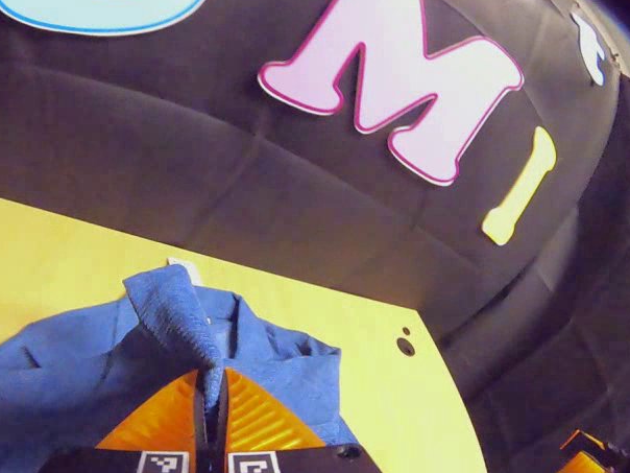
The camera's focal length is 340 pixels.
Q1. What is the distance between point (212, 215) and point (344, 399), measured point to point?
Options: 0.36 m | 0.20 m
A1. 0.36 m

Q2. How much deeper does point (276, 249) sit in the image than point (344, 399)?
Options: 0.28 m | 0.13 m | 0.42 m | 0.19 m
A2. 0.13 m

Q3. Measure point (215, 102) to point (229, 132), straight line.
Options: 0.18 m | 0.09 m | 0.05 m
A3. 0.05 m

Q4. Range to point (218, 42)?
Options: 0.64 m | 0.16 m | 0.32 m
A4. 0.32 m

